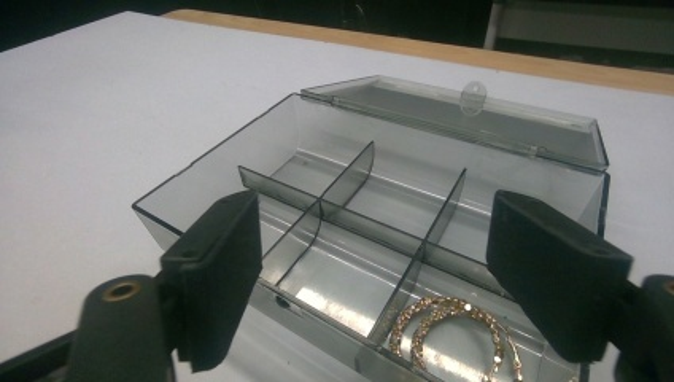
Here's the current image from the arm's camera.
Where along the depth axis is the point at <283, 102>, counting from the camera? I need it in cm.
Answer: Approximately 23 cm.
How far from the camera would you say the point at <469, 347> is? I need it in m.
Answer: Approximately 0.14 m.
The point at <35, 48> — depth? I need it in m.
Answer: Approximately 0.49 m.
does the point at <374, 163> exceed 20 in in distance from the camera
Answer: No.
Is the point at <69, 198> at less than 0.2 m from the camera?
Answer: No.
